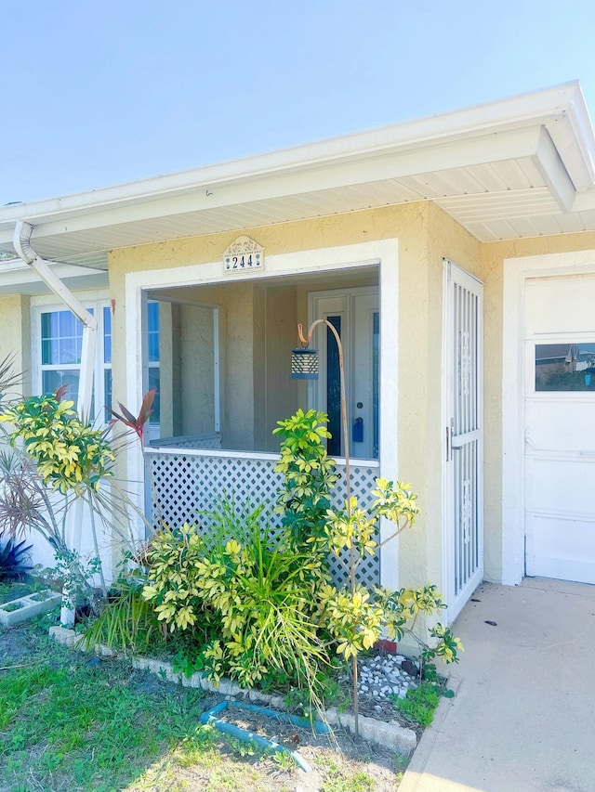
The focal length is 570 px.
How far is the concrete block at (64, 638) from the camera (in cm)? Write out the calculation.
Edges: (49, 629), (79, 640)
True span ≈ 23.9 cm
Span in pixels = √((79 − 49)² + (640 − 629)²) = 32 px
Depth = focal length × true span / span in pixels = 570 × 23.9 / 32 = 425.7 cm
